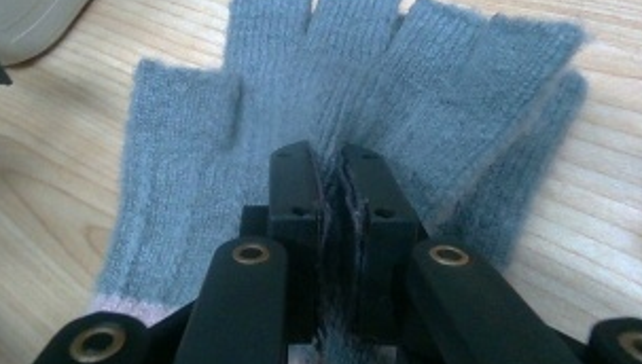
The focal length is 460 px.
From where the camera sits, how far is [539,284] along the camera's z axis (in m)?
0.128

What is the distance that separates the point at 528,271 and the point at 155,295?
0.102 metres

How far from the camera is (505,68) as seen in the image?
12.1 centimetres

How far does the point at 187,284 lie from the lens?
0.126m

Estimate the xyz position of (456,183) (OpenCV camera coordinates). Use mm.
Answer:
(33, 0, 116)

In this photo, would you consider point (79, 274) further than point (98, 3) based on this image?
No

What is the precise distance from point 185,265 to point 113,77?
9.2 centimetres

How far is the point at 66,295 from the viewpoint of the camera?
0.147 meters

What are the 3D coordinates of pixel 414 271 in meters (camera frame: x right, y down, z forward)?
(0.014, 0.013, 0.072)

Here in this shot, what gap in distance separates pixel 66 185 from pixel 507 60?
0.494 feet

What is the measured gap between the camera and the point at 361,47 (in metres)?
0.139

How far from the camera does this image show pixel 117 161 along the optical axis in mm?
162

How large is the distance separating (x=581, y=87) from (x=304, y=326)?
0.097m

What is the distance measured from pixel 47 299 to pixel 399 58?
13.8 cm

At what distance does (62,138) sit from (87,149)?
14 millimetres

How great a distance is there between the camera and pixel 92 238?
0.152 m

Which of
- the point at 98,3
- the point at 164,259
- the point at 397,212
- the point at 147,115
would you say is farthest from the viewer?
the point at 98,3

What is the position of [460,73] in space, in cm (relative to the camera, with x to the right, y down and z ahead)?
(3.8, -3.0, 12.9)

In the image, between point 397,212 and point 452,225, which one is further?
point 452,225

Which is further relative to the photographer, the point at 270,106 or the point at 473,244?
the point at 270,106

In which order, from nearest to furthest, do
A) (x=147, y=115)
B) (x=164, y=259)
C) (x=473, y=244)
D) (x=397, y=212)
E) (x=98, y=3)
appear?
(x=397, y=212), (x=473, y=244), (x=164, y=259), (x=147, y=115), (x=98, y=3)

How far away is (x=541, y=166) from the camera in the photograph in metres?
0.118

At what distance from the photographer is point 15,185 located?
16.5 cm
